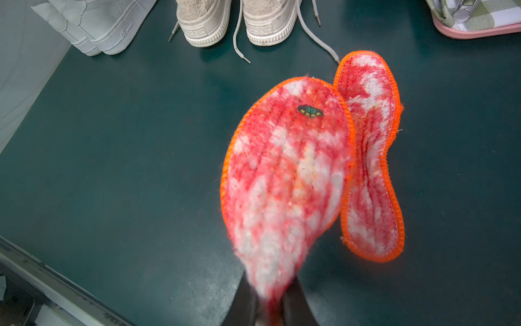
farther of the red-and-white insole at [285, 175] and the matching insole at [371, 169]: the matching insole
